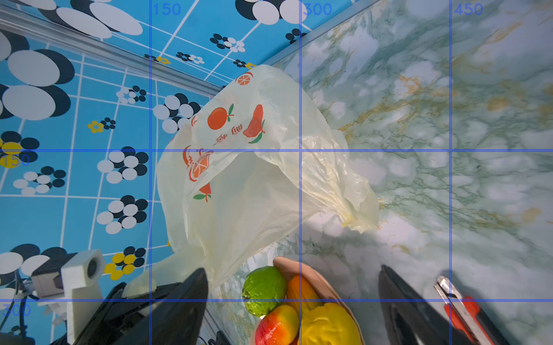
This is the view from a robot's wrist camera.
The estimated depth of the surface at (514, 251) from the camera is 7.0 inches.
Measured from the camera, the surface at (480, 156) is 7.9 inches away.
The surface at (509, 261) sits 7.1 inches from the camera.
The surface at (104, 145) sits 22.0 inches from the camera.
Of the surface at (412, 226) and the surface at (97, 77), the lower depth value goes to the surface at (412, 226).
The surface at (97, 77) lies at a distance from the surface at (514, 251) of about 35.5 inches.
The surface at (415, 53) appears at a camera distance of 10.0 inches.
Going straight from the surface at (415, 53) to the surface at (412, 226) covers 8.3 inches.
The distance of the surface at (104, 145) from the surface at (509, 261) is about 33.6 inches.
